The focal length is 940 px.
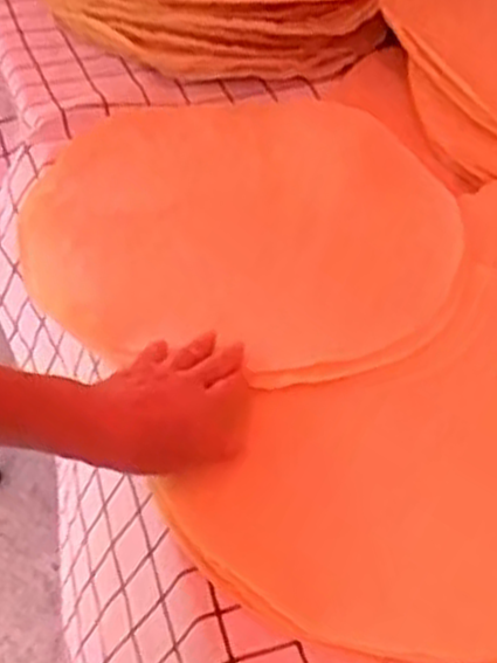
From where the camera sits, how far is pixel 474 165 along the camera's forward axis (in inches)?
34.37

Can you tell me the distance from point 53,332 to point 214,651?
39.1cm

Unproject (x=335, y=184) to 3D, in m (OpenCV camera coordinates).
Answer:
(0.080, -0.133, 0.870)

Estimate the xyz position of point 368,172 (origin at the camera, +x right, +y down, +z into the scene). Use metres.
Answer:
(0.111, -0.145, 0.875)

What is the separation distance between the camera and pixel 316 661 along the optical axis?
53.0 centimetres

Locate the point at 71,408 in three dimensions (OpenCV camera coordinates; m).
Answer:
(-0.105, 0.047, 0.567)

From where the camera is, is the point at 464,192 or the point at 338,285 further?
the point at 464,192

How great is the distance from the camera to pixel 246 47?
3.136 ft

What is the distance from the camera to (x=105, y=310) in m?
0.74

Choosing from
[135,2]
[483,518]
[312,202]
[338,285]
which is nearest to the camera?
[483,518]

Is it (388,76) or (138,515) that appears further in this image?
(388,76)

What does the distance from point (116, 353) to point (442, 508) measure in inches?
10.40

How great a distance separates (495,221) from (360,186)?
133mm

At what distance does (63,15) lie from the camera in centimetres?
100.5

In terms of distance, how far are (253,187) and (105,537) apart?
0.36 metres

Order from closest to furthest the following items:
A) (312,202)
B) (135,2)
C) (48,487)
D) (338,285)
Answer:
(338,285) → (312,202) → (135,2) → (48,487)

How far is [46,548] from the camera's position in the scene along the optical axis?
1471 millimetres

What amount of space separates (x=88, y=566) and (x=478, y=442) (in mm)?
299

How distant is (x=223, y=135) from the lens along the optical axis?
36.21 inches

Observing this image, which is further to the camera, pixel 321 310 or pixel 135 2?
pixel 135 2

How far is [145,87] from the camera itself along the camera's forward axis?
0.96 metres

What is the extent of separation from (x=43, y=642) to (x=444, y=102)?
95.5cm

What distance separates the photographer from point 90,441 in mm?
567
